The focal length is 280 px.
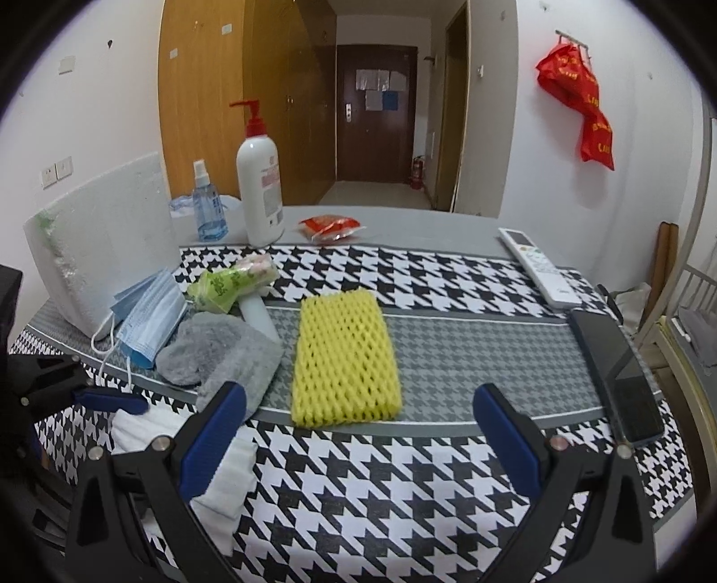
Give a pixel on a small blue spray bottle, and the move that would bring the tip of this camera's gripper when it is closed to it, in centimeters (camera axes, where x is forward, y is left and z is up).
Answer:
[209, 209], offset (21.9, 22.5, 17.9)

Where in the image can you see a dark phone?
(621, 377)

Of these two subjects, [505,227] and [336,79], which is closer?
[505,227]

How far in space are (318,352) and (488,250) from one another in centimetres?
28.9

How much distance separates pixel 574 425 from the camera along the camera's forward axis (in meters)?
0.143

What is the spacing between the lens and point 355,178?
11.589ft

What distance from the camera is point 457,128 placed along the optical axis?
2070 mm

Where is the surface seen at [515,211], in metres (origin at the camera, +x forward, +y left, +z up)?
(1.109, -0.748, 0.448)

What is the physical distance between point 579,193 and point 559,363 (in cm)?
136.5

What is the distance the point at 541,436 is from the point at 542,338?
191 mm

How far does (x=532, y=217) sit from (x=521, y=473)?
4.595ft

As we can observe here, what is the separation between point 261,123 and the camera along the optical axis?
267 mm

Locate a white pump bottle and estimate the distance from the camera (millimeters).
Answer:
(261, 189), 300 millimeters

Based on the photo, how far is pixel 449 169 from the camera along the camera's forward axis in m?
2.352

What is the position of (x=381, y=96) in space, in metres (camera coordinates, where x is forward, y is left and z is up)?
(2.779, -0.290, 2.677)

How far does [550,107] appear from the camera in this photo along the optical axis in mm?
753

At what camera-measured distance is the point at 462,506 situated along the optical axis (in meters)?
0.114

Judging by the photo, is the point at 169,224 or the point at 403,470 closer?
the point at 403,470

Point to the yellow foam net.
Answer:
(345, 363)

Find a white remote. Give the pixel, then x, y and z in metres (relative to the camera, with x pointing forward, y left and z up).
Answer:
(538, 265), at (0.286, -0.223, 0.049)

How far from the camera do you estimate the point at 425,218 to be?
1.420 ft

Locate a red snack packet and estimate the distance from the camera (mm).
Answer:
(332, 227), 341 mm

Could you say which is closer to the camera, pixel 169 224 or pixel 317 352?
pixel 317 352
